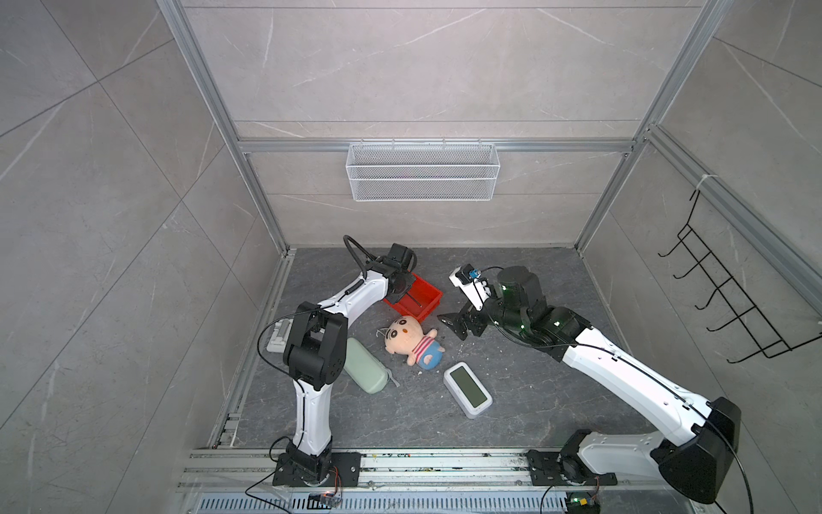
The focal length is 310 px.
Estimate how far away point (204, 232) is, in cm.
81.8
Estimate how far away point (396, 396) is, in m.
0.863
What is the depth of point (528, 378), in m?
0.903
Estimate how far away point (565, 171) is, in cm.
102.7
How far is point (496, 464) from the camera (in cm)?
76.3
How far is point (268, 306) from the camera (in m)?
1.105
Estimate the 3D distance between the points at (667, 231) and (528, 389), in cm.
58.1
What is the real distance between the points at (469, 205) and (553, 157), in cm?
30.2
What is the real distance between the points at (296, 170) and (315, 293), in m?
0.416
